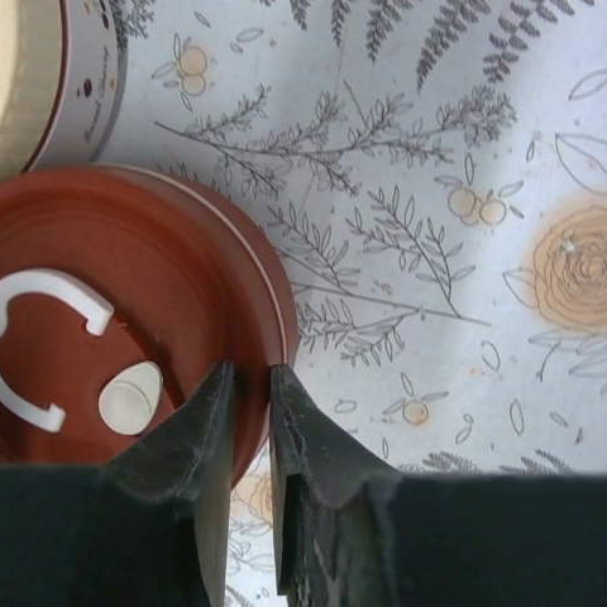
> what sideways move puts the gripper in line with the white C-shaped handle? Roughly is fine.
I'd say 6 cm left.
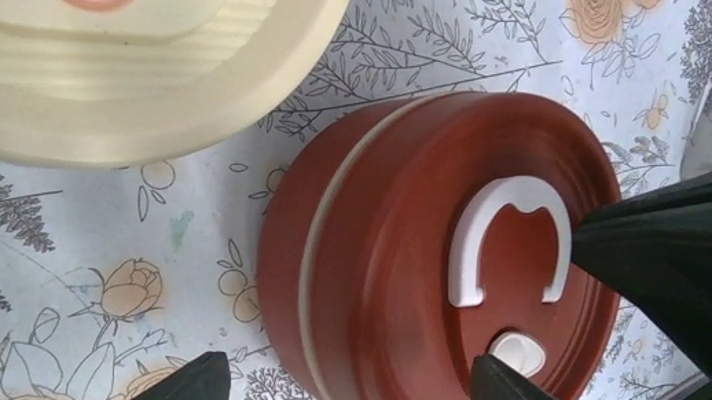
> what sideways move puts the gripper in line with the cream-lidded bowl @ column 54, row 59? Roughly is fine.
I'd say 5 cm left.
